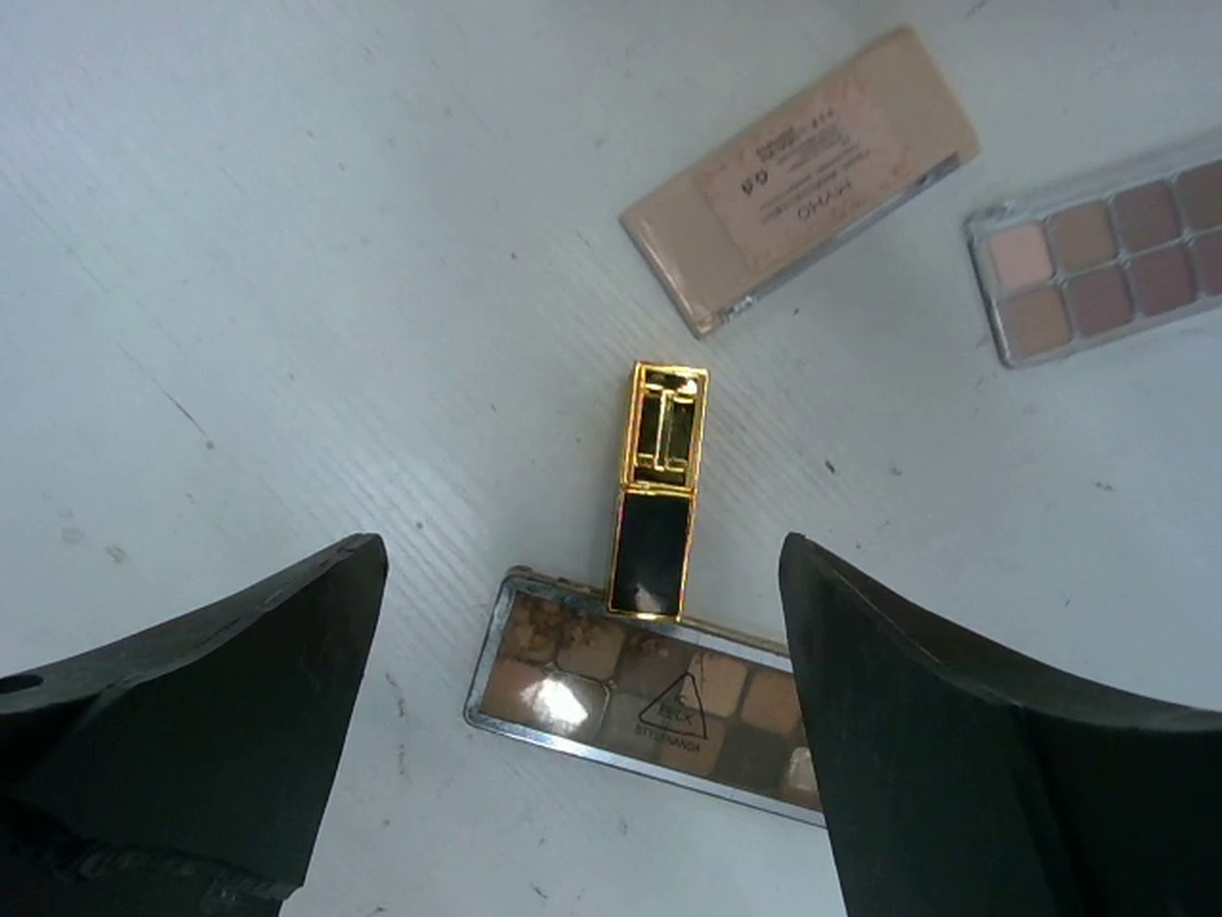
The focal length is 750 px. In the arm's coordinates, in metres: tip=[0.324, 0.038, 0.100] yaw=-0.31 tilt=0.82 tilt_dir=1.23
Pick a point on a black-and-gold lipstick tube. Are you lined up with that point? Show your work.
Black-and-gold lipstick tube: pixel (659, 469)
Spot straight below the gripper: (583, 500)
Gap right in the image ~ 0.022 m
Gap up in the image ~ 0.012 m
Image right, in the arm's axes = (cos(yaw), sin(yaw)) = (cos(-0.31), sin(-0.31)) = (0.952, -0.305)
Image up, in the arm's axes = (-sin(yaw), cos(yaw)) = (0.305, 0.952)
Move = gap right * image right + gap up * image up = 0.022 * (0.952, -0.305) + 0.012 * (0.305, 0.952) = (0.025, 0.005) m
New position = tip + move = (0.324, 0.038) + (0.025, 0.005) = (0.349, 0.043) m
Distance to move = sqrt(0.025**2 + 0.005**2) = 0.025 m
Lined up (within 0.02 m)? 0.025 >= 0.02, so no
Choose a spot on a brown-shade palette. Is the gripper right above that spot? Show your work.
Brown-shade palette: pixel (1100, 258)
Spot straight below the gripper: (583, 500)
Gap right in the image ~ 0.162 m
Gap up in the image ~ 0.077 m
Image right, in the arm's axes = (cos(yaw), sin(yaw)) = (cos(-0.31), sin(-0.31)) = (0.952, -0.305)
Image up, in the arm's axes = (-sin(yaw), cos(yaw)) = (0.305, 0.952)
Move = gap right * image right + gap up * image up = 0.162 * (0.952, -0.305) + 0.077 * (0.305, 0.952) = (0.178, 0.024) m
New position = tip + move = (0.324, 0.038) + (0.178, 0.024) = (0.502, 0.062) m
Distance to move = sqrt(0.178**2 + 0.024**2) = 0.180 m
Lined up (within 0.02 m)? 0.180 >= 0.02, so no
